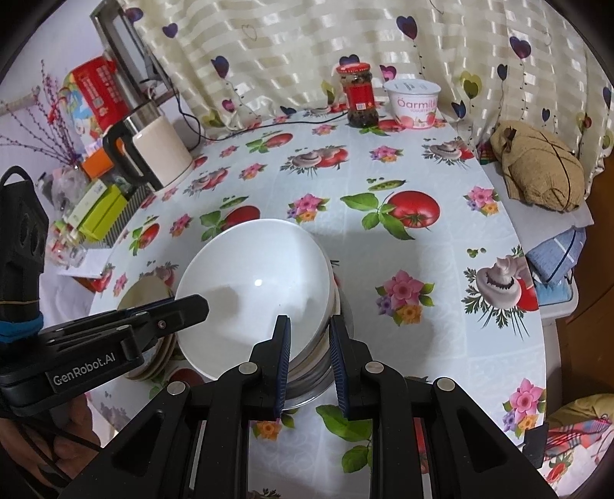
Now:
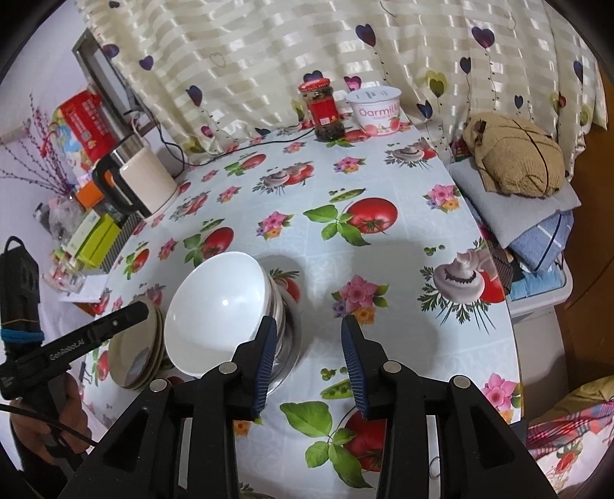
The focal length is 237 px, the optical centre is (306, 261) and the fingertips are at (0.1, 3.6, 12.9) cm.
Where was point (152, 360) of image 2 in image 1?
[163, 351]
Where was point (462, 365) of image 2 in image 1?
[498, 369]
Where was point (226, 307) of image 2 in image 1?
[258, 288]
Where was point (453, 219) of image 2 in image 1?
[492, 223]
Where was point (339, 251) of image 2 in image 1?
[382, 243]
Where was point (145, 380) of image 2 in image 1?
[154, 371]
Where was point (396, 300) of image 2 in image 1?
[442, 300]
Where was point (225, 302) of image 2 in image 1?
[257, 282]
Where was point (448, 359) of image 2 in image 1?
[486, 363]
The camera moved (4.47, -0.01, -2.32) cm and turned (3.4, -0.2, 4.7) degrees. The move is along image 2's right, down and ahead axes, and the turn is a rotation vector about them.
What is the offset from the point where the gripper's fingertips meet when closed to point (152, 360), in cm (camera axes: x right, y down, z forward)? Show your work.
Same point in image 1: (163, 351)
Lens distortion: too large to triangulate
Depth ≈ 24.2 cm
Right of the camera ≈ -20.0 cm
Down from the camera ≈ 13.0 cm
From the fingertips = (right, down, depth) − fingertips = (-20.0, 13.0, 24.2) − (0.1, 3.6, 12.9) = (-20.1, 9.4, 11.3) cm
Between the fingers? no
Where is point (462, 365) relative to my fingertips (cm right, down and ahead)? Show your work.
Same point in image 1: (498, 369)
Lens distortion: too large to triangulate
Depth ≈ 16.0 cm
Right of the camera ≈ 13.7 cm
Down from the camera ≈ 9.1 cm
From the fingertips = (right, down, depth) − fingertips = (13.7, 9.1, 16.0) − (0.1, 3.6, 12.9) = (13.6, 5.5, 3.1) cm
Between the fingers? no
